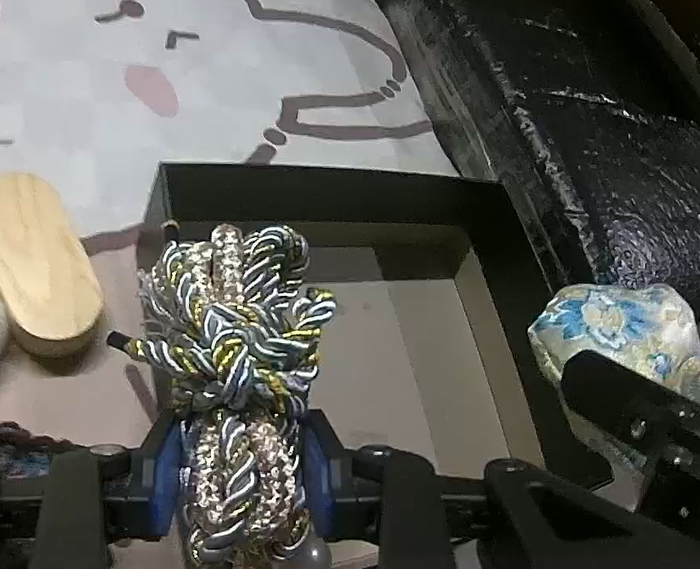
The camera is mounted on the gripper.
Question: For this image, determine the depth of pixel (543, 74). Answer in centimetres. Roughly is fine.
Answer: ~42 centimetres.

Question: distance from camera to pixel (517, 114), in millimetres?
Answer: ~388 millimetres.

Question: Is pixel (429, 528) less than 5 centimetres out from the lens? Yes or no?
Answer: No.

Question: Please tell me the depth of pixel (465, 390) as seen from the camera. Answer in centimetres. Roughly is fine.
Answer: ~35 centimetres.

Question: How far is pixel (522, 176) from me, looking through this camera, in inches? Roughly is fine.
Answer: ~15 inches.

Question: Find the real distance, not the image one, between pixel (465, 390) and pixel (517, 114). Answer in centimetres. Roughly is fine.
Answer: ~18 centimetres.

